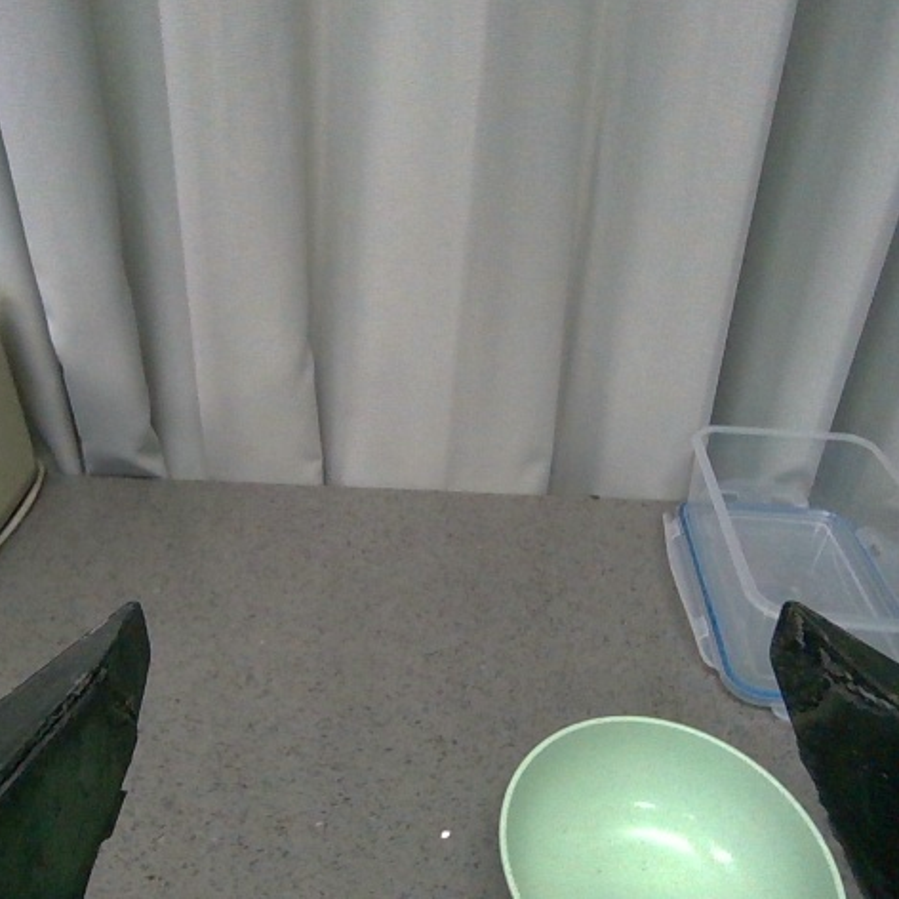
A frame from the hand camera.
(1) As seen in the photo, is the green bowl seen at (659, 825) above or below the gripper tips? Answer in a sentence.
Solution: The green bowl seen at (659, 825) appears below the gripper tips in the photo.
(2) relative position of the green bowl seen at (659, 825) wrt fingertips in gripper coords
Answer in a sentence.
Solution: The move is 12.6 cm right, 27.1 cm down and 15.1 cm forward.
